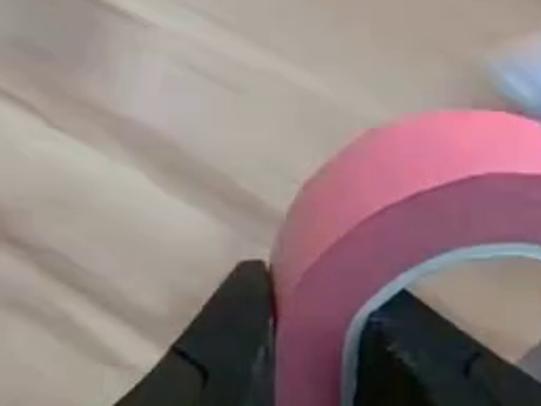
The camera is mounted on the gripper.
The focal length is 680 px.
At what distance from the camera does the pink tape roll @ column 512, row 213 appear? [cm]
approximately 8.4 cm

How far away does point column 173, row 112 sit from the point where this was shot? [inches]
approximately 8.0 in

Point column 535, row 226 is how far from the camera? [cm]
approximately 8.5 cm

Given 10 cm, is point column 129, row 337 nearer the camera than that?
nope

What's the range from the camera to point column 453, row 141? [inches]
approximately 3.6 in

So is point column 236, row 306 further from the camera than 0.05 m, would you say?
yep

